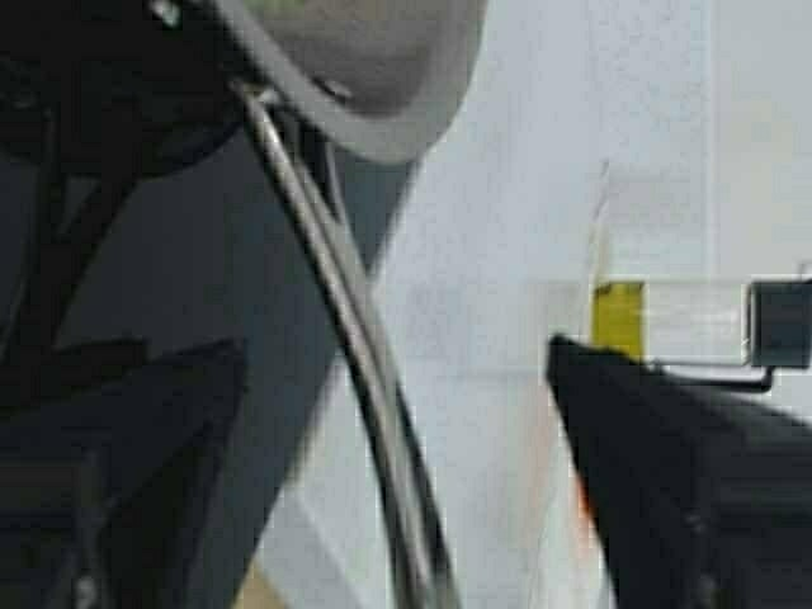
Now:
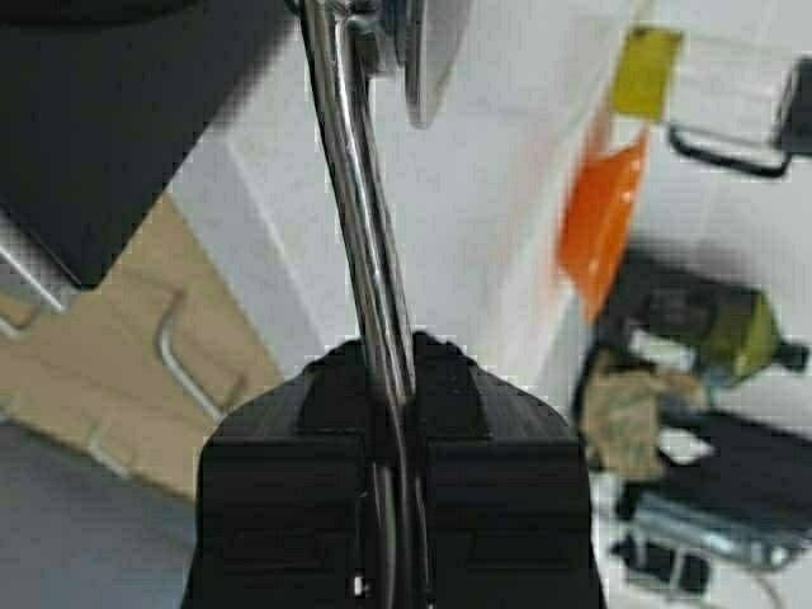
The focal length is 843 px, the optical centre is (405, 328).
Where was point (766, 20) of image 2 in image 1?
[711, 257]
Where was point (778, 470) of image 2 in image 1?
out of view
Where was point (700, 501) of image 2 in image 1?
out of view
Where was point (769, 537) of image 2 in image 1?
out of view
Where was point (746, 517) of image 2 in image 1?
out of view
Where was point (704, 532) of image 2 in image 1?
out of view
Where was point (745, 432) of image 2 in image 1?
out of view
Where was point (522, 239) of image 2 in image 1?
[545, 495]
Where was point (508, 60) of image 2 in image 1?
[498, 341]
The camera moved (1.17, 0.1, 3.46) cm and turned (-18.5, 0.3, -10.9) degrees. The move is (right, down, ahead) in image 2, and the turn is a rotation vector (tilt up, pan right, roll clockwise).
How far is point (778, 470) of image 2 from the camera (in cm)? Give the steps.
Same point in image 1: out of view, so can't triangulate
Depth ≈ 150.4 cm
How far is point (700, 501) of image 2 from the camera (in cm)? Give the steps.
Same point in image 1: out of view, so can't triangulate
Depth ≈ 156.8 cm
